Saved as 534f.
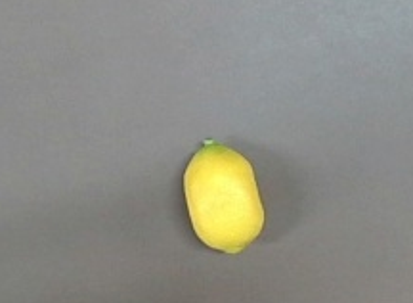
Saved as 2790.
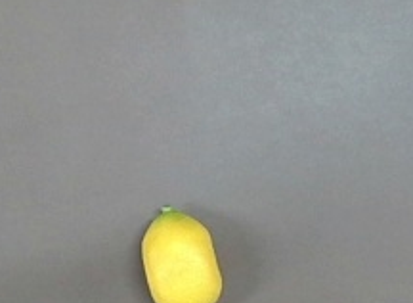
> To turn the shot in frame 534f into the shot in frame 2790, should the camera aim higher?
yes
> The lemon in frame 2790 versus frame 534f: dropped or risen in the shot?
dropped
